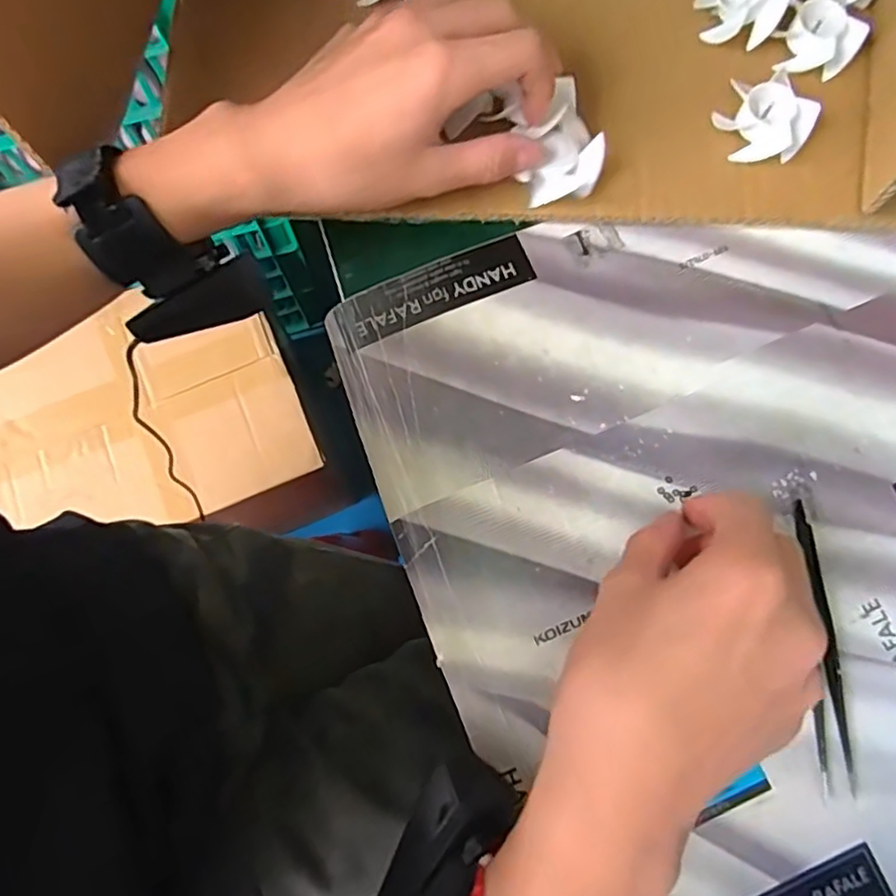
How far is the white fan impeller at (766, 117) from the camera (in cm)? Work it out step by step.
Opposite edges: (711, 117), (819, 117)
Actual span across the line of sight ≈ 5.5 cm
Apparent span = 819 - 711 = 108 px
Focal length ≈ 650 px
Distance from the camera = focal length * actual span / apparent span = 650 * 5.5 / 108 = 33.1 cm
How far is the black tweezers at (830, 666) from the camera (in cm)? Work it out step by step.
Opposite edges: (793, 507), (832, 789)
Actual span across the line of sight ≈ 12.4 cm
Apparent span = sqrt((832 - 793)^2 + (789 - 507)^2) = 285 px
Distance from the camera = focal length * actual span / apparent span = 650 * 12.4 / 285 = 28.3 cm
